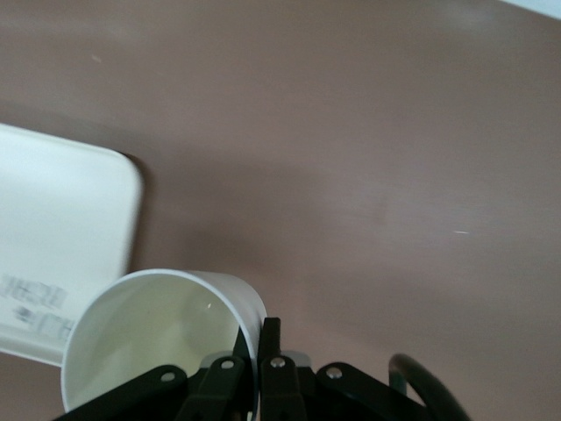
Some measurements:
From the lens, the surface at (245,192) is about 322 millimeters away.
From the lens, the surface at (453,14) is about 300 millimeters away.
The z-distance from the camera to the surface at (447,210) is 311 millimeters.
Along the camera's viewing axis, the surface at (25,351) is 340 millimeters out.
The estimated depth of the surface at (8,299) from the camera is 341 millimeters.
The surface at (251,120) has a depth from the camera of 318 millimeters.
